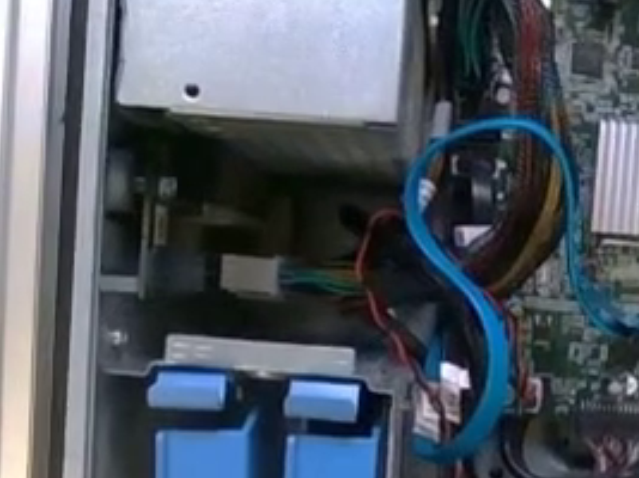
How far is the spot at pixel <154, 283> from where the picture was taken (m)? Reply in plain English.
The camera sees the spot at pixel <154, 283> at a depth of 0.242 m.
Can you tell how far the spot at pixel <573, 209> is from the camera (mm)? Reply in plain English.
From where the picture was taken, the spot at pixel <573, 209> is about 270 mm away.
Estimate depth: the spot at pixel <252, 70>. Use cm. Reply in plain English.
In this image, the depth of the spot at pixel <252, 70> is roughly 21.6 cm.
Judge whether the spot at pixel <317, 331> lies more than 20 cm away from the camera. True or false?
true
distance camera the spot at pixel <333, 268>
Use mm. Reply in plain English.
From the lens, the spot at pixel <333, 268> is about 293 mm away.
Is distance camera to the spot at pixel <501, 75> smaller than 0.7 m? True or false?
true
